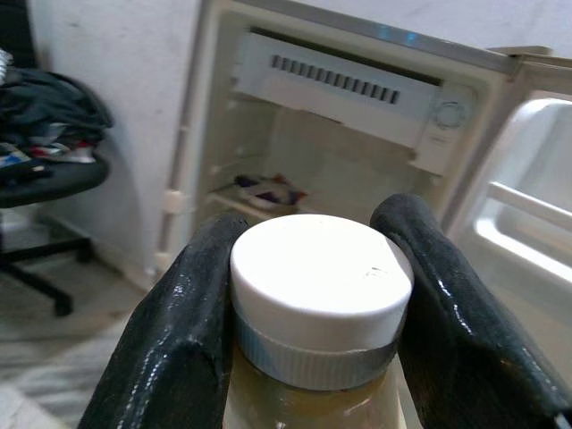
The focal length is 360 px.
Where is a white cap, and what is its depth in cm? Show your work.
Position in the image: (323, 281)
Endpoints: (232, 302), (407, 302)
Apparent span = 407 − 232 = 175 px
True span ≈ 3.1 cm
Depth = focal length × true span / apparent span = 360 × 3.1 / 175 = 6.4 cm
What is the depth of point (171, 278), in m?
0.065
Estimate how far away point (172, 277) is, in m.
0.064
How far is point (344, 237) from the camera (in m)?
0.079
